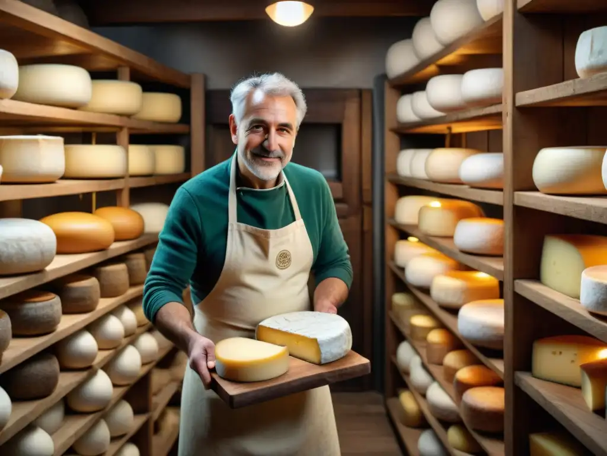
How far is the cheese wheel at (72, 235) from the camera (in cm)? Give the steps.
Edge pixels: (40, 219), (114, 241)
Real span ≈ 28.3 cm
Span in the image = sqrt((114 - 40)^2 + (241 - 219)^2) = 77 px
Focal length ≈ 690 px
Distance = focal length * real span / span in the image = 690 * 28.3 / 77 = 253.6 cm
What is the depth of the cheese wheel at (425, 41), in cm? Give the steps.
Edge pixels: (416, 22), (432, 55)
Real span ≈ 16.9 cm
Span in the image = sqrt((432 - 416)^2 + (55 - 22)^2) = 37 px
Distance = focal length * real span / span in the image = 690 * 16.9 / 37 = 315.2 cm
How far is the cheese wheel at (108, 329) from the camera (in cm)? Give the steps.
Edge pixels: (100, 317), (116, 347)
Real span ≈ 13.4 cm
Span in the image = sqrt((116 - 100)^2 + (347 - 317)^2) = 34 px
Distance = focal length * real span / span in the image = 690 * 13.4 / 34 = 271.9 cm
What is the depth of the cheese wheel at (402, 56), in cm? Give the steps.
Edge pixels: (386, 72), (419, 59)
Real span ≈ 19.3 cm
Span in the image = sqrt((419 - 386)^2 + (72 - 59)^2) = 35 px
Distance = focal length * real span / span in the image = 690 * 19.3 / 35 = 380.5 cm
